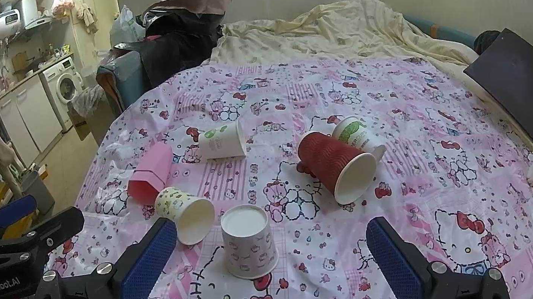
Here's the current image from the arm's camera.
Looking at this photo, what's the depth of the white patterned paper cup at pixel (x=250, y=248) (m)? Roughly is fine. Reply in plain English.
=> From the viewpoint of this photo, the white patterned paper cup at pixel (x=250, y=248) is 0.23 m away.
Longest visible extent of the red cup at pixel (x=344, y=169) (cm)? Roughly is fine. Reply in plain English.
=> At full length, the red cup at pixel (x=344, y=169) measures close to 13 cm.
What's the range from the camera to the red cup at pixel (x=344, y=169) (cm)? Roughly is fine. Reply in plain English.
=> Relative to the camera, the red cup at pixel (x=344, y=169) sits at a depth of 30 cm.
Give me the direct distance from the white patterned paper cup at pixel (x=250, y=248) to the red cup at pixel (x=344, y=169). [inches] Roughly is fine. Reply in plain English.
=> Taking depth into account, the white patterned paper cup at pixel (x=250, y=248) and the red cup at pixel (x=344, y=169) are 6 in apart.
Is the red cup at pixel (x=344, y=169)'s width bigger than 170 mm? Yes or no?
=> no
